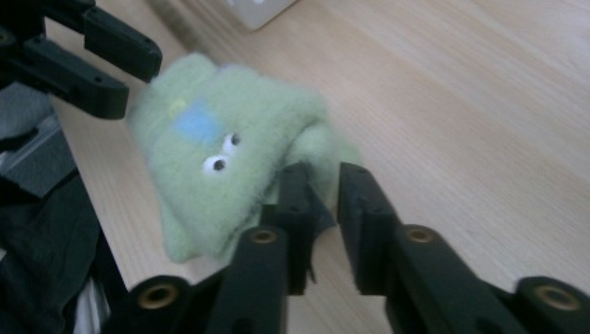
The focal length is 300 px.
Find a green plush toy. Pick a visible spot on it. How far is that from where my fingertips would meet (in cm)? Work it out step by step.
Where the fingertips would meet: at (318, 184), depth ≈ 11.2 cm
Green plush toy: at (226, 124), depth ≈ 9.6 cm
Ahead = object depth − fingertip depth = 9.6 − 11.2 = -1.6 cm
Right of the fingertips ≈ -3.0 cm
Down from the fingertips ≈ -2.0 cm
Total distance = √(ahead² + right² + down²) = √((-1.6)² + (-3.0)² + (-2.0)²) = 3.9 cm
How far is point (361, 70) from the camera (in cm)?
16.9
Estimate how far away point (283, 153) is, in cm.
9.0
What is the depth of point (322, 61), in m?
0.178
